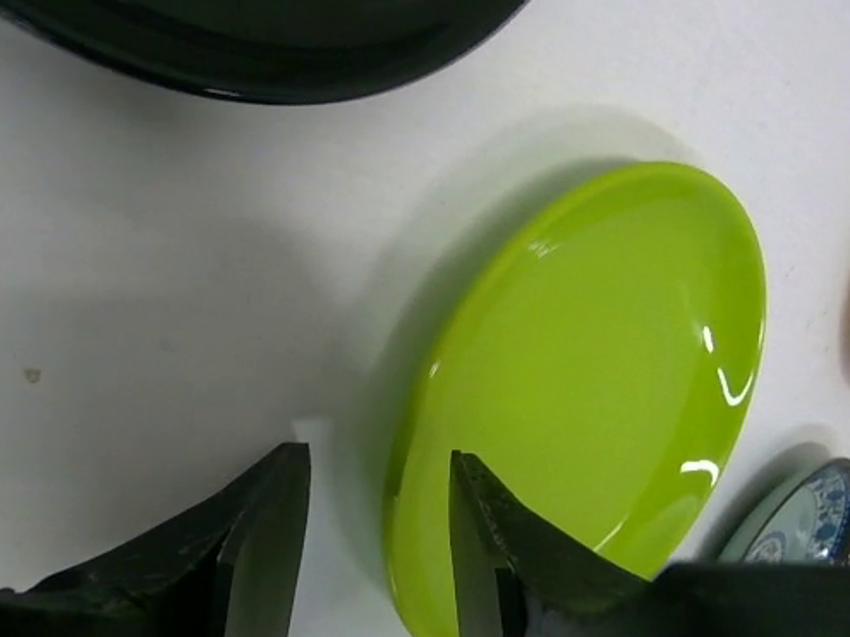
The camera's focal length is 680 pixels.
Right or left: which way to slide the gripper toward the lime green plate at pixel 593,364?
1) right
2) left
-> 1
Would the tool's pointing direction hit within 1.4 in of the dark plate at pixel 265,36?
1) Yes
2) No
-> 2
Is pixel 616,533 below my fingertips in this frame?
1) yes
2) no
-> 1
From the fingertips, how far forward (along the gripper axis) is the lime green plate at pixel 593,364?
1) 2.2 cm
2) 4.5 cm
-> 2
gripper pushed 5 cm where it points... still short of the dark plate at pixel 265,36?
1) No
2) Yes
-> 1
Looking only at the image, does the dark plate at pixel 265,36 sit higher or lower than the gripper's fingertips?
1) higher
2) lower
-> 1
